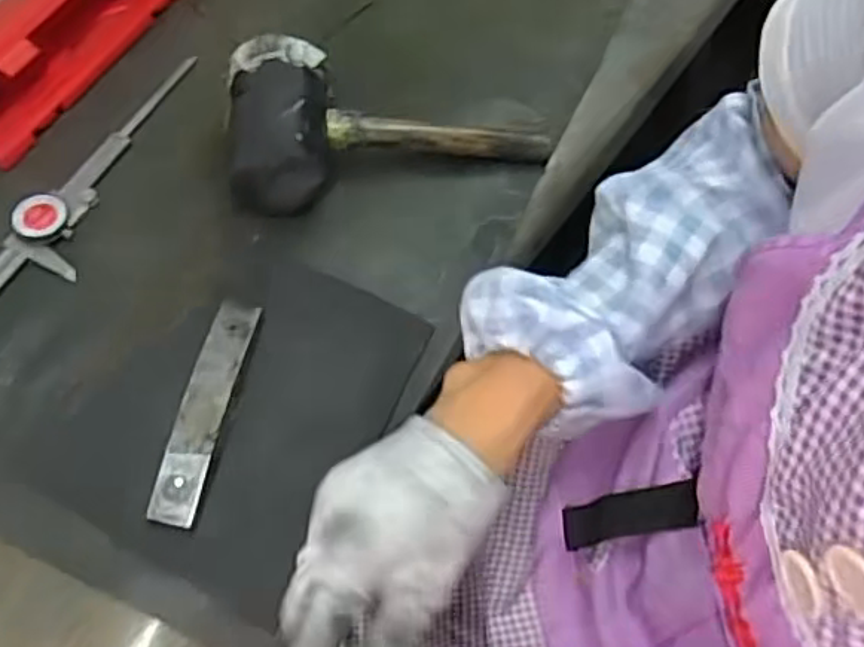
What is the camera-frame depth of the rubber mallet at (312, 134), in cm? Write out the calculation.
Opposite edges: (226, 142), (552, 142)
Real span across the view: about 23.9 cm
Span in pixels = 552 - 226 = 326 px
Focal length: about 850 px
Distance = focal length * real span / span in pixels = 850 * 23.9 / 326 = 62.3 cm
